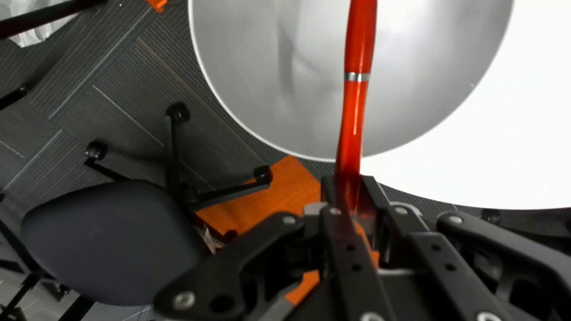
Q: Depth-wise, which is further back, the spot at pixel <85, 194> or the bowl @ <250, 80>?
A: the spot at pixel <85, 194>
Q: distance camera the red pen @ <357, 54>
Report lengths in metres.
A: 0.150 m
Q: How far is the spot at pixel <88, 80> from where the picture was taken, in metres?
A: 1.090 m
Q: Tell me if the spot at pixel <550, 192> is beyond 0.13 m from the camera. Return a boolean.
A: true
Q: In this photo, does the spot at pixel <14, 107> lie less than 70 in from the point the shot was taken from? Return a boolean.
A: true
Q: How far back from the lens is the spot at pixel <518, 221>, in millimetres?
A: 1309 mm
